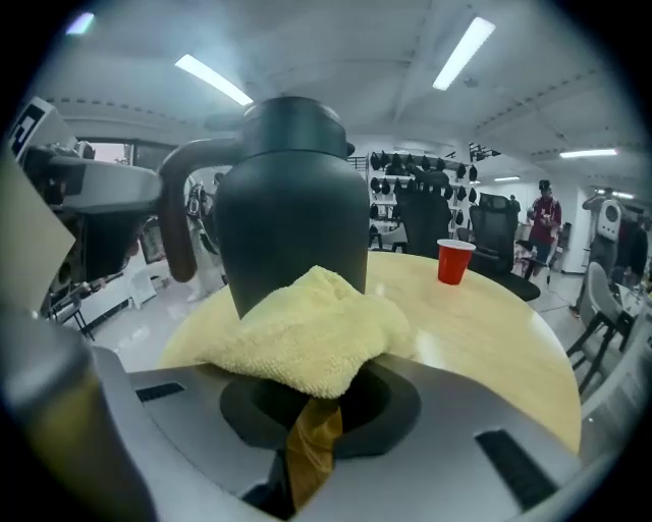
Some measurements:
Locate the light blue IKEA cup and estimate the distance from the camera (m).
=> I don't see the light blue IKEA cup anywhere in the frame.
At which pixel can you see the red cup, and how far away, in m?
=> (453,259), 0.2 meters
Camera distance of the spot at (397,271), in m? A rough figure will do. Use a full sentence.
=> The photo places the spot at (397,271) at a depth of 0.3 meters.
